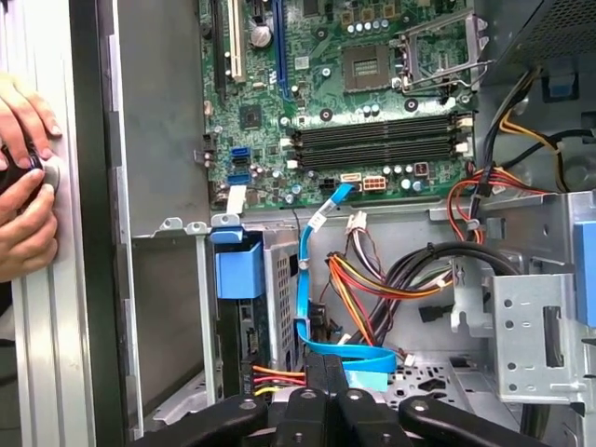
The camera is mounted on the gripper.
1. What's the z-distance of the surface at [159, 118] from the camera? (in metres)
0.292
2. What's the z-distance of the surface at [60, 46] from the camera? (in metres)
0.414
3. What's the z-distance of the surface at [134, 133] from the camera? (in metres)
0.261
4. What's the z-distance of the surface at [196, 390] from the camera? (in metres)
0.256
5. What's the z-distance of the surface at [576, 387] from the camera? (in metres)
0.166
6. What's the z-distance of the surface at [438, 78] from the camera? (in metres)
0.306
